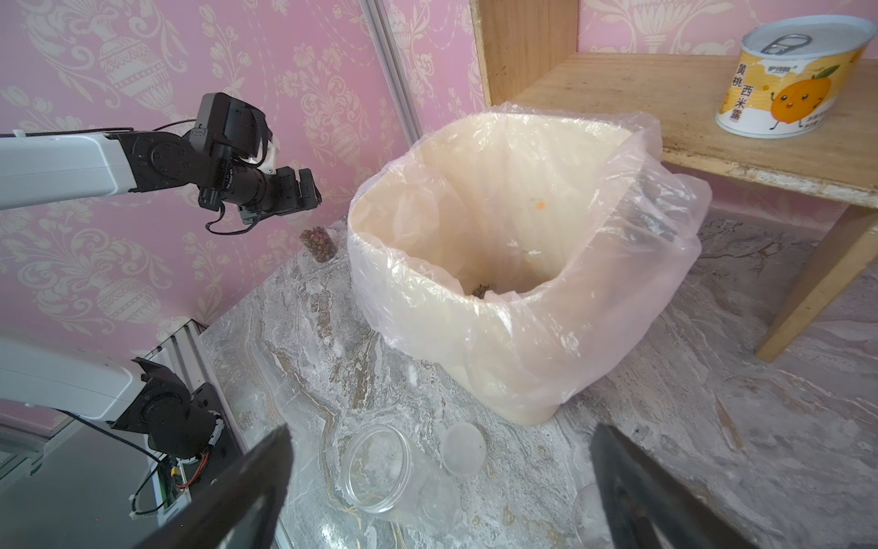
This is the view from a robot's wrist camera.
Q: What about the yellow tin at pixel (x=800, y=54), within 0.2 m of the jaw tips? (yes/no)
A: no
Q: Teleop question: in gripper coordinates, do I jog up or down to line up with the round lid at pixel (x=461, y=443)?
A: down
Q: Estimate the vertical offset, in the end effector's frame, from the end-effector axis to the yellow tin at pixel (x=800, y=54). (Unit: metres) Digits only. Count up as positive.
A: 0.120
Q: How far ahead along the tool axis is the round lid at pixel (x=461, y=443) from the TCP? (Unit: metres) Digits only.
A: 0.189
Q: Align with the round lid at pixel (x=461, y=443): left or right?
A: right
